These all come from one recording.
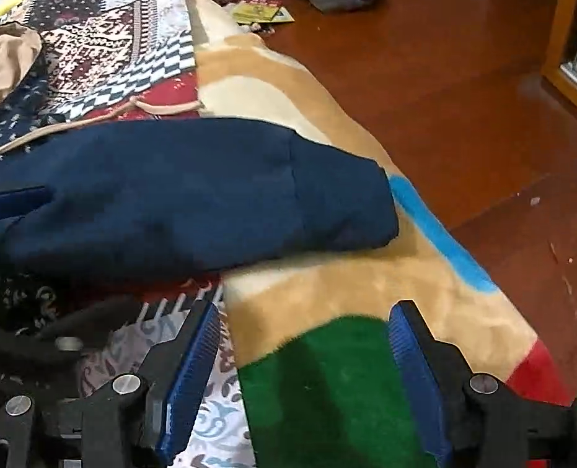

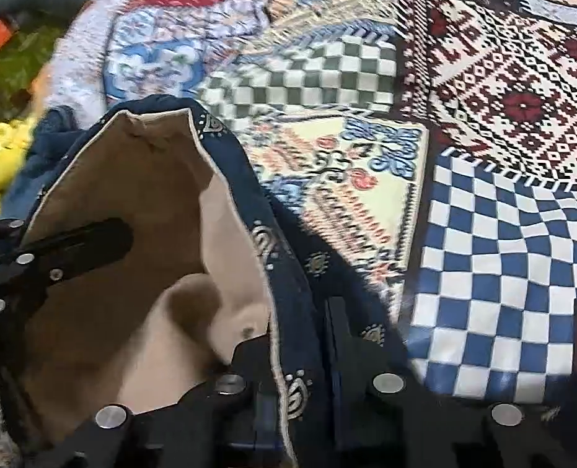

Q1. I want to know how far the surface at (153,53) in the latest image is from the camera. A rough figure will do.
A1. approximately 398 mm

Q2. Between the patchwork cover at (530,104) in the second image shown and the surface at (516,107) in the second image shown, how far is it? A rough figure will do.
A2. approximately 13 mm

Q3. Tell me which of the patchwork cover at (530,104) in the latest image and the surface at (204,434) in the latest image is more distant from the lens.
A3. the patchwork cover at (530,104) in the latest image

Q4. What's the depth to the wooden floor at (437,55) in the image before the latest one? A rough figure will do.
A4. approximately 979 mm

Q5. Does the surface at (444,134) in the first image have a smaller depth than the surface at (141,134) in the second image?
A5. nope

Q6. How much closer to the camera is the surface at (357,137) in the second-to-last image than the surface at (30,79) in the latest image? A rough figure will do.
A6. 873 mm

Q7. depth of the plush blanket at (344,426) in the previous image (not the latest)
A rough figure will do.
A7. approximately 138 mm

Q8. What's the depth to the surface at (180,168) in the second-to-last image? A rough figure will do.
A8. approximately 200 mm

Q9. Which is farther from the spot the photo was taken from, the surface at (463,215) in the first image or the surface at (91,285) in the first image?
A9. the surface at (463,215) in the first image

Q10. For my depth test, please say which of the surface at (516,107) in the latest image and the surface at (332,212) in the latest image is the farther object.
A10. the surface at (516,107) in the latest image

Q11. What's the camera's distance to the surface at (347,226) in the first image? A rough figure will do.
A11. approximately 188 mm

